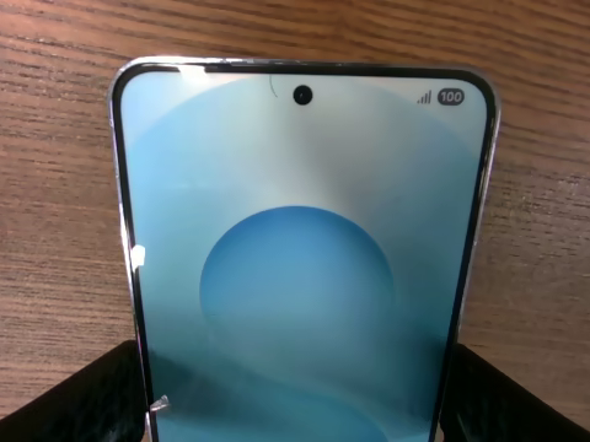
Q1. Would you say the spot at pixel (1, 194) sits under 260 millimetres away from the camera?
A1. yep

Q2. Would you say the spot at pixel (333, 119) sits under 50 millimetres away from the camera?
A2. nope

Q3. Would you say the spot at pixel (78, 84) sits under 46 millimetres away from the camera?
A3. nope

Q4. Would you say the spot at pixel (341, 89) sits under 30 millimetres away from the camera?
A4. nope

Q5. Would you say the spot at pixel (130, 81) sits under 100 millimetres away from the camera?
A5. yep

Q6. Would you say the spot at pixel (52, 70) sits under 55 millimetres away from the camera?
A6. nope

